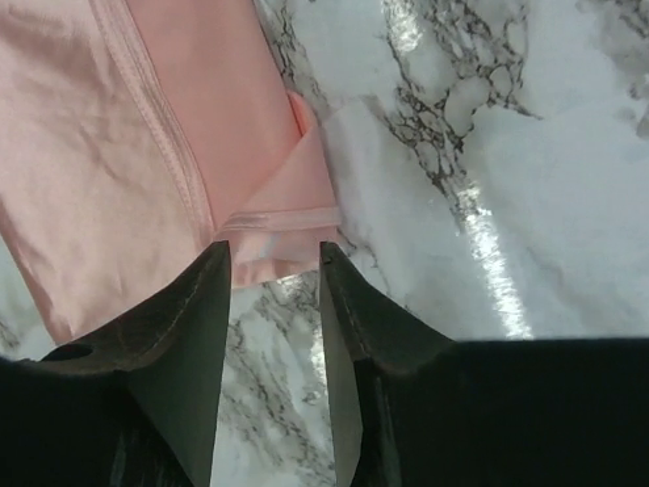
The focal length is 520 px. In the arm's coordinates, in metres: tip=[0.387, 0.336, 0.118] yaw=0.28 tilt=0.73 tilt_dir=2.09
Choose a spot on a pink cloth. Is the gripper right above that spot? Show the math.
Pink cloth: pixel (97, 71)
Where the gripper would land: (319, 201)
Offset right in the image: about -0.114 m
Offset up in the image: about 0.059 m
Image right, in the arm's axes = (cos(yaw), sin(yaw)) = (cos(0.28), sin(0.28)) = (0.961, 0.276)
Image up, in the arm's axes = (-sin(yaw), cos(yaw)) = (-0.276, 0.961)
Move = offset right * image right + offset up * image up = -0.114 * (0.961, 0.276) + 0.059 * (-0.276, 0.961) = (-0.126, 0.025) m
Goal = tip + move = (0.387, 0.336) + (-0.126, 0.025) = (0.261, 0.361) m
Distance to move = sqrt((-0.126)^2 + 0.025^2) = 0.128 m
Lined up (within 0.02 m)? 0.128 >= 0.02, so no
